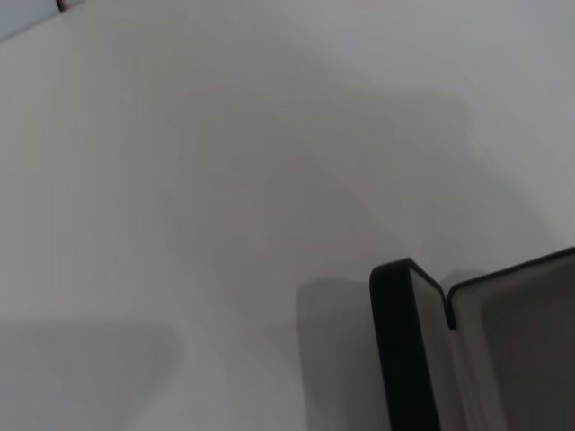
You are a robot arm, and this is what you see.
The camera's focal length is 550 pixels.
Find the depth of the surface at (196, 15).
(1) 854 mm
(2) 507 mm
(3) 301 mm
(3) 301 mm
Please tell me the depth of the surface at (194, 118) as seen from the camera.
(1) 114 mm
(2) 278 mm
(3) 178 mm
(2) 278 mm
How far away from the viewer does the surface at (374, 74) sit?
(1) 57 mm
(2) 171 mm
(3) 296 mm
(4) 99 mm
(3) 296 mm
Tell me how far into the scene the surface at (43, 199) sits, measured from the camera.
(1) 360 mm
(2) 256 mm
(2) 256 mm
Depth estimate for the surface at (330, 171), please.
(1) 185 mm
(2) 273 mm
(2) 273 mm
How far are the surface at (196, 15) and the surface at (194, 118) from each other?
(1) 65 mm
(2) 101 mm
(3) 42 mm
(1) 65 mm
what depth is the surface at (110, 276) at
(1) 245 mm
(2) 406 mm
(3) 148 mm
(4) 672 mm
(1) 245 mm
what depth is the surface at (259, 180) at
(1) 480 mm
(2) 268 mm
(2) 268 mm
